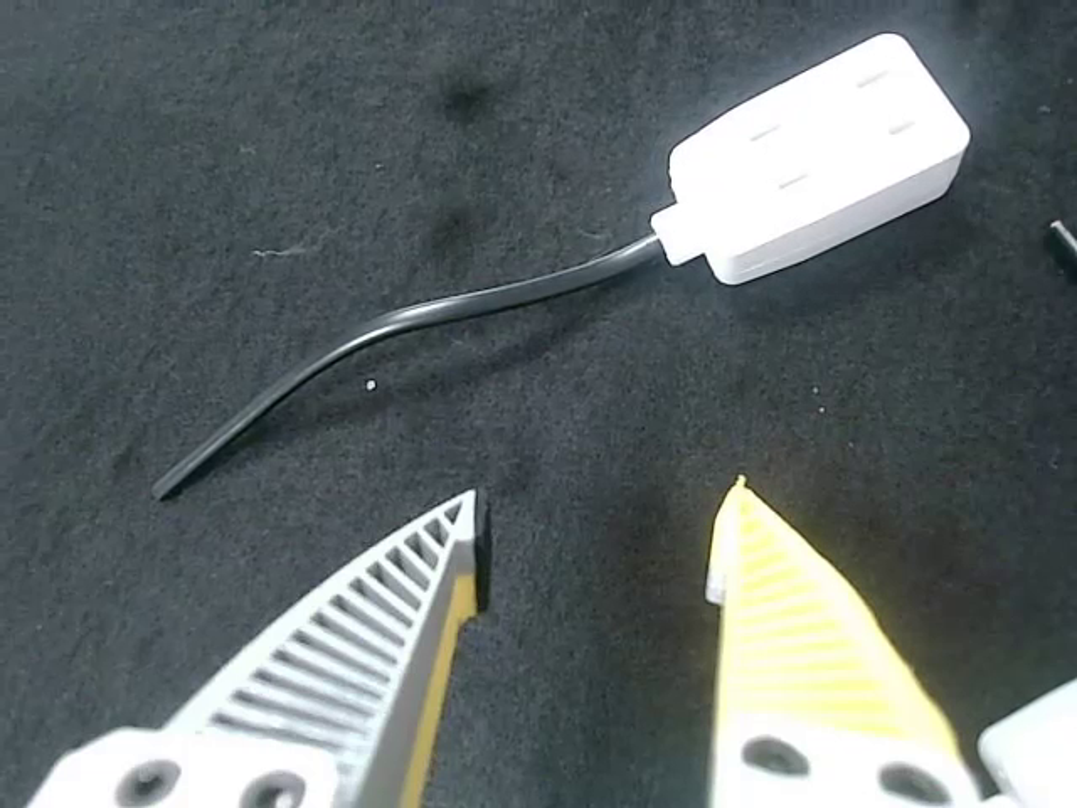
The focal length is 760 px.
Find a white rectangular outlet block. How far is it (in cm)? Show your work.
Position in the image: (817, 155)
Endpoints: (767, 92), (842, 241)
Size in pixels = √((842 - 767)² + (241 - 92)²) = 167 px
True size ≈ 3.3 cm
Distance from the camera = focal length × true size / size in pixels = 760 × 3.3 / 167 = 15.0 cm
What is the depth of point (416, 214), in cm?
18.9
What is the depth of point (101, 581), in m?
0.18
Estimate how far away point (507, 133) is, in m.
0.19
